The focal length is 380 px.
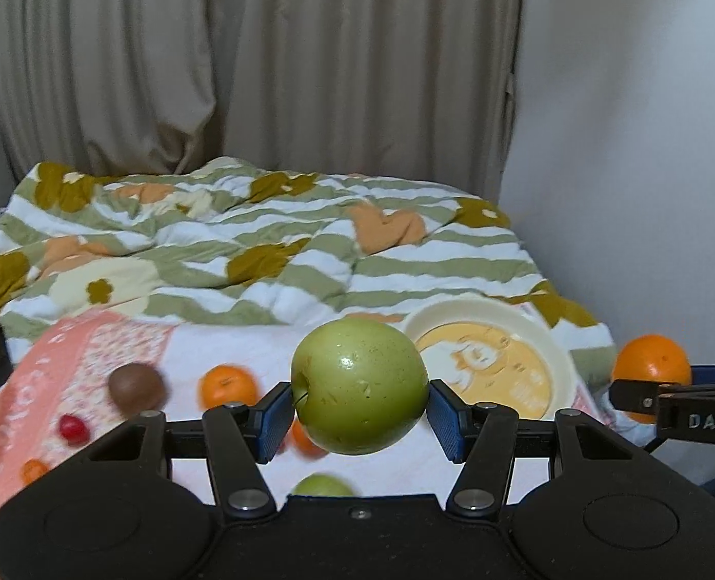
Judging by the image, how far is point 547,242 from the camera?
111.8 cm

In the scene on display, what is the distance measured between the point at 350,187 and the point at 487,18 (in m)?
0.854

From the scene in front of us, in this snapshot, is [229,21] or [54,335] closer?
[54,335]

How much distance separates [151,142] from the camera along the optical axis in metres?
1.216

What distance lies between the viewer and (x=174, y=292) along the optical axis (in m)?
0.749

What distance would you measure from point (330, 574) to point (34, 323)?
92.5 cm

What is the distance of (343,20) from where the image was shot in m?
1.115

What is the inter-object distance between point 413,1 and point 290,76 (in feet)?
1.736

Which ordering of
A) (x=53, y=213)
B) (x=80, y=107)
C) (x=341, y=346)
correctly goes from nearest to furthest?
(x=341, y=346) → (x=53, y=213) → (x=80, y=107)

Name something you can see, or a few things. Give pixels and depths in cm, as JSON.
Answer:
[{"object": "orange", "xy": [652, 364], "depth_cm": 17.1}, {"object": "brown kiwi", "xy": [135, 387], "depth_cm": 30.6}, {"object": "green apple", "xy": [359, 387], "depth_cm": 12.4}]

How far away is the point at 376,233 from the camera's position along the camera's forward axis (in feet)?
3.152

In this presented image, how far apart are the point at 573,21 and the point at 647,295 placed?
2.687 feet

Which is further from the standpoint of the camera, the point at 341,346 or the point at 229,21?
the point at 229,21

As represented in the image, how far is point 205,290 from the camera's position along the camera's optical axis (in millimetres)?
775

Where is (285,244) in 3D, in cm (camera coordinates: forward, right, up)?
(93.2, -17.6, 11.3)

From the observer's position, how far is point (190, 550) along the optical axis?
1.73 inches

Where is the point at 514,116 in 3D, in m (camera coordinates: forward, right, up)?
(1.237, 0.578, 0.650)

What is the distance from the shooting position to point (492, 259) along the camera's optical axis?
3.048 ft
